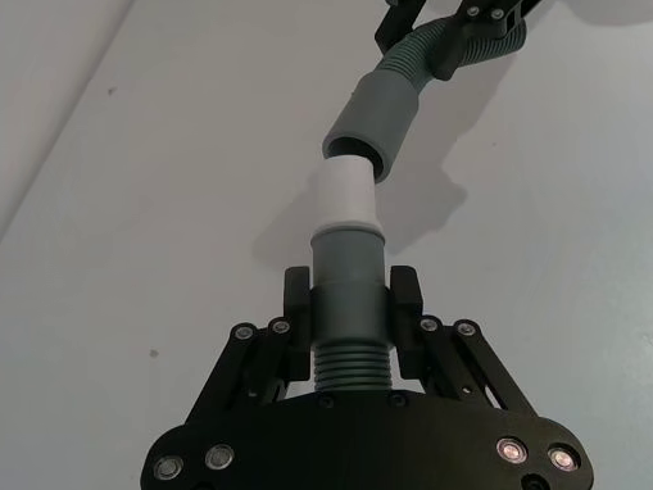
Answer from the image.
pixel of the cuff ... <372, 127>
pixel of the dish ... not in frame
